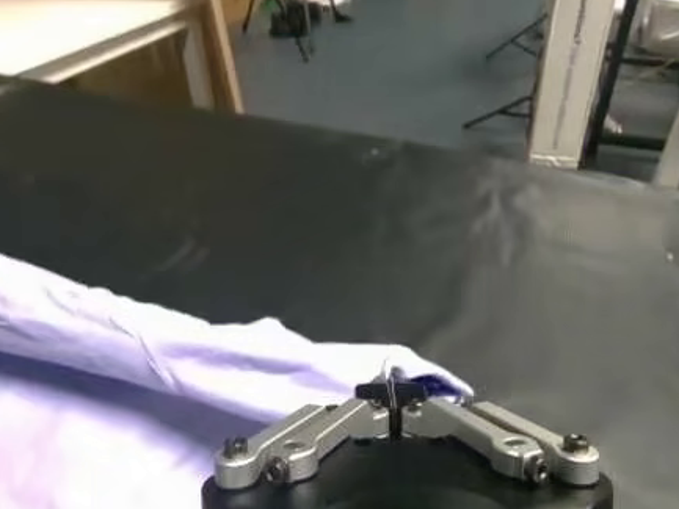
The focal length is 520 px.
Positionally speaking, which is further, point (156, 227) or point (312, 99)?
point (312, 99)

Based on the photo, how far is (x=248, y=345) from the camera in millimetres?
264

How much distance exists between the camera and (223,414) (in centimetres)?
29.2

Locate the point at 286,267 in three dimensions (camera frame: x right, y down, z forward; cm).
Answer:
(-4.1, 1.0, 40.9)

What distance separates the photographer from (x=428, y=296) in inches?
14.70

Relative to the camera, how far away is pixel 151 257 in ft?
1.40

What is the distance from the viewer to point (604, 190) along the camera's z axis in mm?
469

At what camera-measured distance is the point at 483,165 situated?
516mm

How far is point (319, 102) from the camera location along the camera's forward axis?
107.87 inches

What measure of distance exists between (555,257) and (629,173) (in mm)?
1943

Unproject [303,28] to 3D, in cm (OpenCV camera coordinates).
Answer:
(-24.6, -156.6, 363.1)

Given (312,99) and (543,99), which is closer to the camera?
(543,99)

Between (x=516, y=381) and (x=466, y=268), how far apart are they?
0.11 m

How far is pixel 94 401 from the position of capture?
0.31 meters

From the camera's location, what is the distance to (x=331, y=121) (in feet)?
8.40

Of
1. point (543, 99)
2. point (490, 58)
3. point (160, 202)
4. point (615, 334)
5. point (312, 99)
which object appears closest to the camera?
point (615, 334)

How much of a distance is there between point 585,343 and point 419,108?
8.014 ft

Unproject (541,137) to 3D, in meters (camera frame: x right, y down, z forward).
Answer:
(0.471, -0.273, 1.182)

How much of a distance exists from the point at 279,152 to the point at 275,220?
12.5 cm

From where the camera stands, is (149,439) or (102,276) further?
(102,276)

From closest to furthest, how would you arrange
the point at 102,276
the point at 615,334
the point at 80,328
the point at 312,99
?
1. the point at 80,328
2. the point at 615,334
3. the point at 102,276
4. the point at 312,99

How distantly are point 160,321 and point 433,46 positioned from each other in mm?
3485

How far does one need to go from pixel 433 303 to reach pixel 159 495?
0.692 feet
